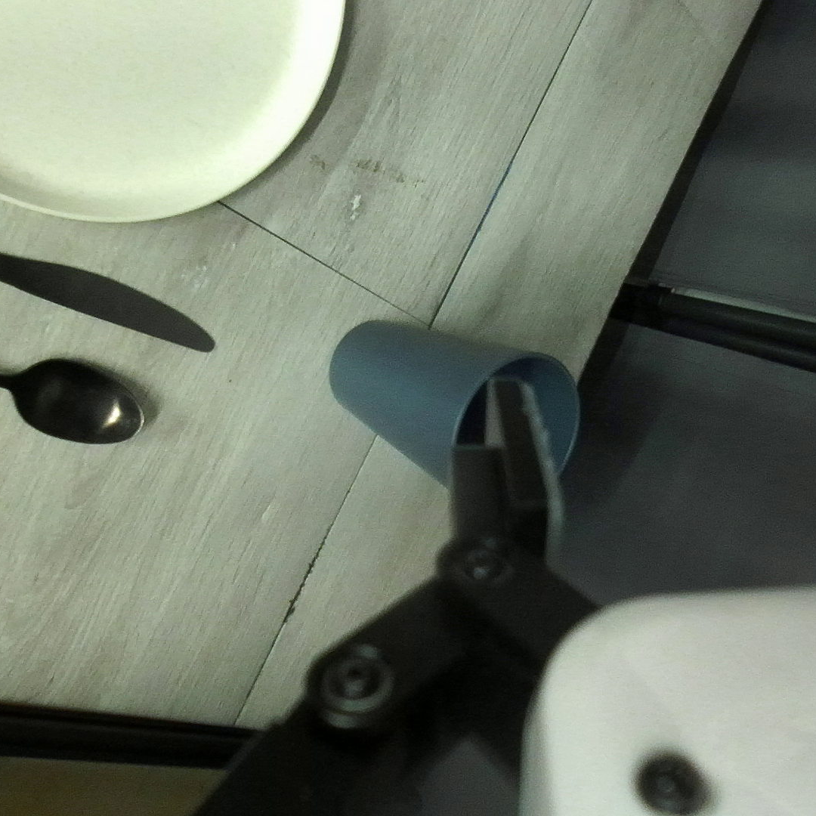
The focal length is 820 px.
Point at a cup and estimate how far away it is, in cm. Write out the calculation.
Location: (414, 384)
Opposite edges: (434, 478), (467, 339)
Size in the image = sqrt((467 - 434)^2 + (478 - 339)^2) = 143 px
Physical size ≈ 7.8 cm
Depth = focal length * physical size / size in the image = 820 * 7.8 / 143 = 44.7 cm
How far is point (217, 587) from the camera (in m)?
0.526
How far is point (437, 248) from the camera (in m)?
0.551
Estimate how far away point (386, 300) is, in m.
0.540
